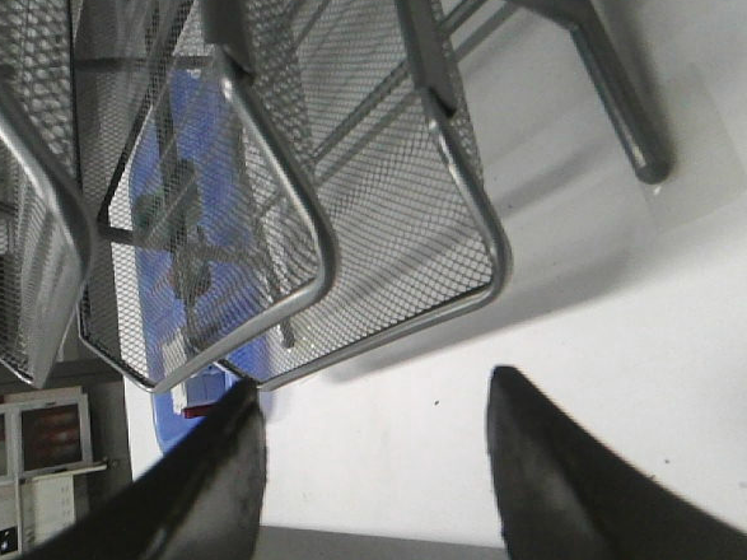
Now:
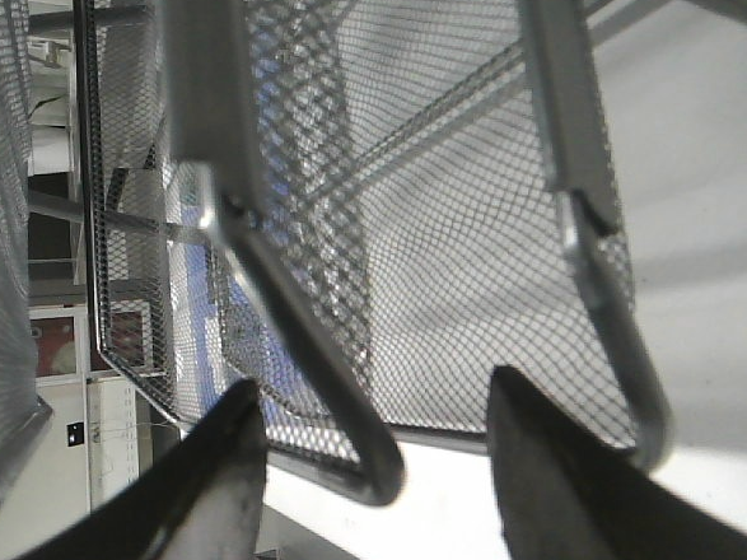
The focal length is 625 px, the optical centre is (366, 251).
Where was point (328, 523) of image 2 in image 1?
[287, 511]
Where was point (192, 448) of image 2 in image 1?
on the gripper
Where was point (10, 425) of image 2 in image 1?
[51, 307]
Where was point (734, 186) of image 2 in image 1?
[554, 132]
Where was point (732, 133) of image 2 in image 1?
[549, 97]
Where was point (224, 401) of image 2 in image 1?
on the gripper
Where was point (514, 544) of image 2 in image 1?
on the gripper
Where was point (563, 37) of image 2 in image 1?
[415, 13]
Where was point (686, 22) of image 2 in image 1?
[516, 30]
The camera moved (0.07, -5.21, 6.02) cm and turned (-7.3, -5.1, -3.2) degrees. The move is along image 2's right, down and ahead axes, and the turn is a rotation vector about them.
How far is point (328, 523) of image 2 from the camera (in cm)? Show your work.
In image 1: (287, 511)
Lens distortion: small
With the camera's turn undone = (287, 511) rotated by (7.3, 5.1, 3.2) degrees = (334, 417)
Shift in y = 417 - 523 = -106 px
Pixels from centre = 417 - 251 = 166 px
Depth = (focal length * move down - pixels from centre * move ahead) / shift = (625 * (-5.21) - 166 * 6.02) / (-106) = (-3256.25 - 999.32) / (-106) = -4255.57 / (-106) = 40.1 cm
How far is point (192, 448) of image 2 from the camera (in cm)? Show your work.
In image 1: it moves with the camera, so can't triangulate
Depth by eye ~ 8.8 cm
